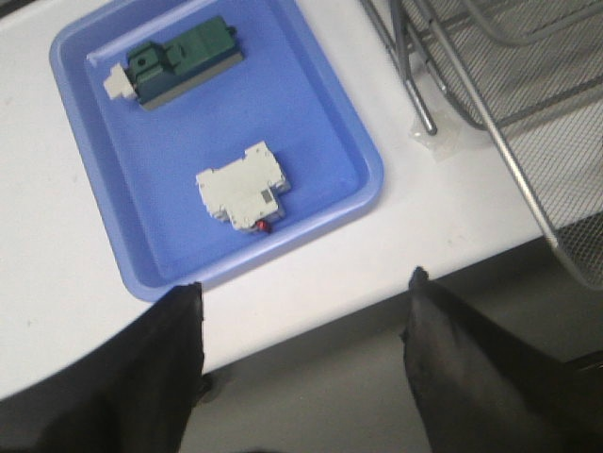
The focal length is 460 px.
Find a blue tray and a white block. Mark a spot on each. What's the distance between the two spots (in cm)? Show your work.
Blue tray: pixel (311, 112), depth ≈ 45.2 cm
White block: pixel (239, 186), depth ≈ 40.8 cm
Offset across the image ≈ 9.8 cm
Depth offset = 45.2 - 40.8 = 4.4 cm
Total distance = √(offset across the image² + depth offset²) = √(9.8² + 4.4²) = 10.7 cm
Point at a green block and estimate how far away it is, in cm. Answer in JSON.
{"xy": [184, 60], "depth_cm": 45.8}
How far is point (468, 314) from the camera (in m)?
0.093
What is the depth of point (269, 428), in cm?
117.1
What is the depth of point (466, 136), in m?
0.423
